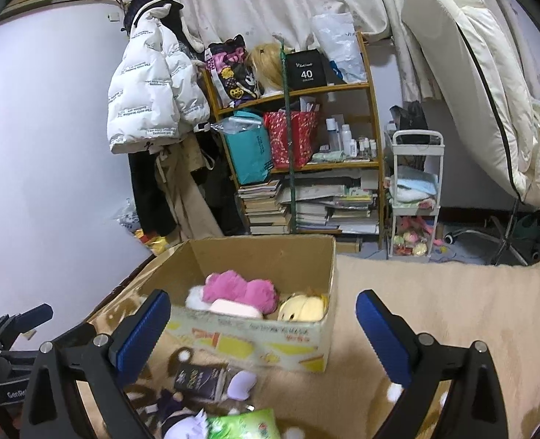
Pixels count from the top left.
Query: What's the camera's distance to the pink plush seen at [242, 288] in centimeters? No need to be exact.
Result: 32
Query: Find the distance between the blanket seen at [429, 306] and the camera. Measure in centimeters. No need to be exact.
Result: 26
Query: Looking at this photo, what's the depth of the open cardboard box seen at [264, 341] in centimeters? No need to be exact.
Result: 21
Query: Depth order question: does the dark packet seen at [198, 381] come after the white trolley seen at [415, 189] going away from the camera?
Result: No
Query: Would the yellow plush seen at [301, 308] be farther from the viewpoint than the point at [166, 70]?
Result: No
Query: Given 240 cm, is the point at [346, 193] nearer the camera than that?
Result: Yes
